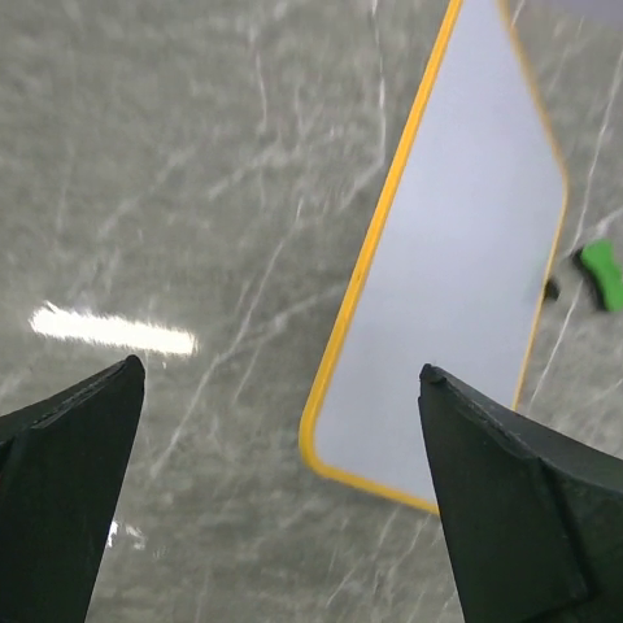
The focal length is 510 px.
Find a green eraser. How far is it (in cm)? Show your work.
Position in the image: (615, 292)
Edges: (589, 244), (622, 308)
Span in the image = sqrt((622 - 589)^2 + (308 - 244)^2) = 72 px
True span ≈ 7.4 cm
Depth = focal length * true span / span in the image = 510 * 7.4 / 72 = 52.4 cm
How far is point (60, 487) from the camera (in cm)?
10.0
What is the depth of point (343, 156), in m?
0.500
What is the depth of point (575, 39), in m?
0.602
